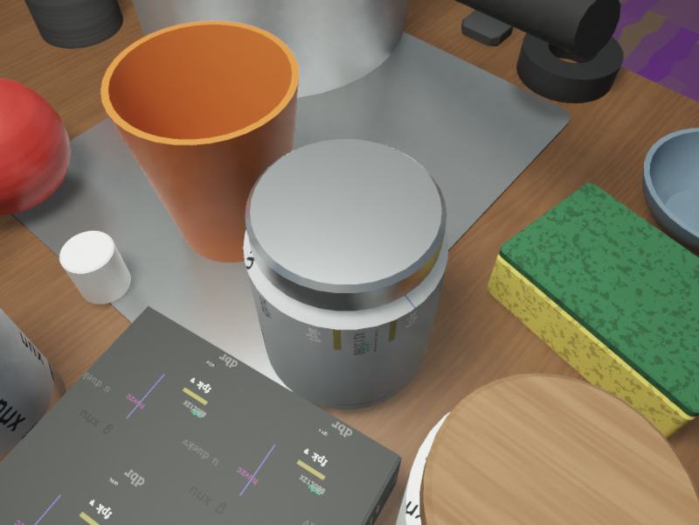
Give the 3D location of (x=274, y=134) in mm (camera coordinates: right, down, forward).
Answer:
(-31, -53, 248)

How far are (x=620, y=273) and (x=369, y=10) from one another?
0.218 m

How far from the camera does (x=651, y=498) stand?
0.508ft

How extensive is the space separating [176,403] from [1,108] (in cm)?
17.6

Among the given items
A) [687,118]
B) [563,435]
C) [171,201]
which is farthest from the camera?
[687,118]

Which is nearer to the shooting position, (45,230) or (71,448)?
(71,448)

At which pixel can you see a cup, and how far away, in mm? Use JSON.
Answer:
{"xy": [200, 103], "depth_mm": 304}

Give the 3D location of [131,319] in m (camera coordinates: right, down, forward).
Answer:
(-0.108, 0.028, 0.294)

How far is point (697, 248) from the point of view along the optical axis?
296 millimetres

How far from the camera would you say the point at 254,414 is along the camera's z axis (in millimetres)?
228

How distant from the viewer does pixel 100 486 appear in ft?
0.697

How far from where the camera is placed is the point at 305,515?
0.207 m

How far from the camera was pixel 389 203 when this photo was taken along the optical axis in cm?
21.0

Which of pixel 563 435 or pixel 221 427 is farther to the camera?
pixel 221 427

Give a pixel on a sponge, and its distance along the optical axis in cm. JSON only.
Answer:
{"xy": [610, 302], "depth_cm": 26.0}

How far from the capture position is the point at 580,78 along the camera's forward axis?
1.242 ft

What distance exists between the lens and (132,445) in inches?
8.71

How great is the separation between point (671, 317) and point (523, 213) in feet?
0.342
